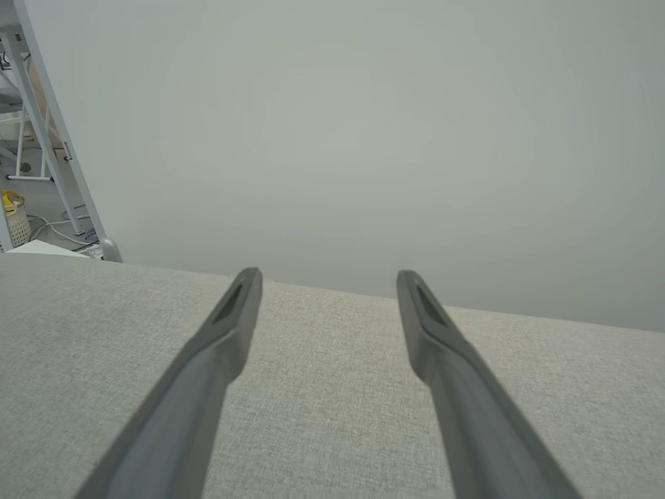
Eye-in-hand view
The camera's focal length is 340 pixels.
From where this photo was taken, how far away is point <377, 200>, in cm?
52.5 cm

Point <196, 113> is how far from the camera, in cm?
53.1 cm

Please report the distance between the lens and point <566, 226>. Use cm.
47.4 cm

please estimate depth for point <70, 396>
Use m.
0.237 m

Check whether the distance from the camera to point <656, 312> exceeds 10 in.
Yes

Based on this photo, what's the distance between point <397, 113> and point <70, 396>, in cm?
45.9 cm

